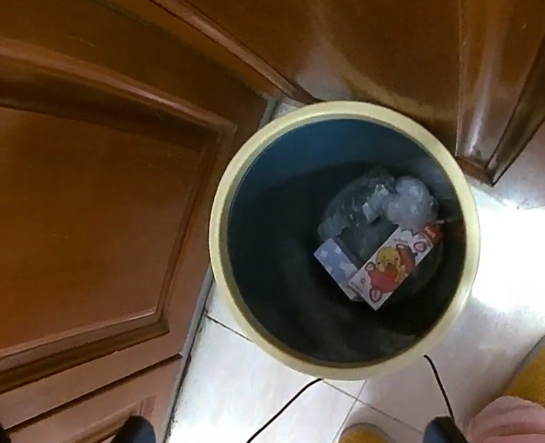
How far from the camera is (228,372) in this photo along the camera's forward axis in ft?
2.171

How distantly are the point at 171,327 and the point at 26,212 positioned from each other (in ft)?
1.099

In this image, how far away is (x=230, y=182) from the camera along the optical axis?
0.364 m

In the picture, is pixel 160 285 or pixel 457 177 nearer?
pixel 457 177

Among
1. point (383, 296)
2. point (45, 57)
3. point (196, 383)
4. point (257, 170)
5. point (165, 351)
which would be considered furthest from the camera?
point (196, 383)

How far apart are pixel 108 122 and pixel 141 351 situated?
32.4 centimetres

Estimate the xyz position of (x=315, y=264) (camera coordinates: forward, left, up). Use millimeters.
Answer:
(553, -59, -59)

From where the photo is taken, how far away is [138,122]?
0.371 metres

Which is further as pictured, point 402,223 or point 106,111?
point 402,223

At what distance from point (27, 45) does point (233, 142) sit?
1.065 ft

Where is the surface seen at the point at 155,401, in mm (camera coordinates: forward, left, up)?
(589, 195, -285)

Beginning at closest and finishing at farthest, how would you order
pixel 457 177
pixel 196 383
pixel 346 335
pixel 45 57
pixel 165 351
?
1. pixel 45 57
2. pixel 457 177
3. pixel 346 335
4. pixel 165 351
5. pixel 196 383

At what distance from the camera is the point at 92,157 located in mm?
338

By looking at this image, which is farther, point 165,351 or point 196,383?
point 196,383

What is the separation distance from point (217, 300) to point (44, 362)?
0.343 metres

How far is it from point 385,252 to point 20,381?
1.497 ft

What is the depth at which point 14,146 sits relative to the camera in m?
0.260

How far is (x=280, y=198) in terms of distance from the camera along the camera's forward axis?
1.488ft

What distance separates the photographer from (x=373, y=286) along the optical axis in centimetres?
51.4

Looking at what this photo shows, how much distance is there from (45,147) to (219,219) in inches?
6.79

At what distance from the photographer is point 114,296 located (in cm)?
43.4

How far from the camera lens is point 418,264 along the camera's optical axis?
0.494 metres

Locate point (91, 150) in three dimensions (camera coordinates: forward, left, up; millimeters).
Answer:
(333, 160, 70)
